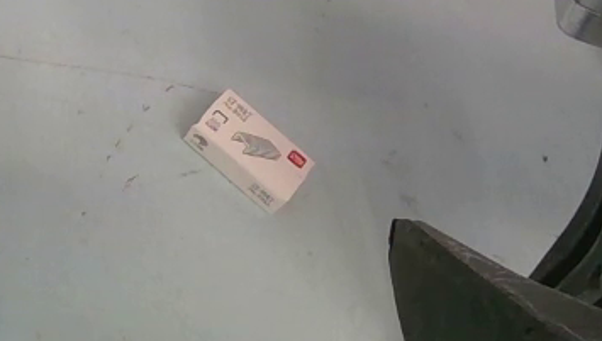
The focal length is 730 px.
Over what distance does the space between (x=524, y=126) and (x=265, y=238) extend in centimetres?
22.1

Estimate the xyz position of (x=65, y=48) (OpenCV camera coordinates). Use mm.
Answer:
(-111, -57, 329)

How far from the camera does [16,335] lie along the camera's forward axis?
9.88 inches

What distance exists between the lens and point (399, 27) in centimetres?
47.0

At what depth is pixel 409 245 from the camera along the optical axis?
14.3 centimetres

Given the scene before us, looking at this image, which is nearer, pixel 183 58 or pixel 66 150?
pixel 66 150

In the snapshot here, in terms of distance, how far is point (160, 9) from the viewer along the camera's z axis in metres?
0.37

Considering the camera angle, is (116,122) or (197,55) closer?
(116,122)

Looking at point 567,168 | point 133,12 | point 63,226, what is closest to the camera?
point 63,226

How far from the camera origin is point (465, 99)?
463 millimetres

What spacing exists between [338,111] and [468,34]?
5.87 inches

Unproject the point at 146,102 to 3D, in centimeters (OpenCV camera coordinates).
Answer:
(-7.3, -3.2, 33.7)

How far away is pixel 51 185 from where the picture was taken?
11.38 inches

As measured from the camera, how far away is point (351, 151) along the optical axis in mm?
389

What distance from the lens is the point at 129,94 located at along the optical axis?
1.096 ft

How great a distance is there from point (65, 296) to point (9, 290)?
21 millimetres

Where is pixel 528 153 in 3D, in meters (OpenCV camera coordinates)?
(0.134, -0.011, 0.465)

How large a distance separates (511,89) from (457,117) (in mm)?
65

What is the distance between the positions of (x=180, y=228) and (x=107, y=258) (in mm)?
38

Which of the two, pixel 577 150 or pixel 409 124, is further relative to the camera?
pixel 577 150

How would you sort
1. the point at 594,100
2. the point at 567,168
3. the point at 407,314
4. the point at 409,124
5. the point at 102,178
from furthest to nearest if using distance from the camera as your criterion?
the point at 594,100 > the point at 567,168 > the point at 409,124 > the point at 102,178 > the point at 407,314

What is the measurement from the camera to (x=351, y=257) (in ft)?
1.16

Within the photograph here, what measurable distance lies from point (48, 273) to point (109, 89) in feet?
0.32
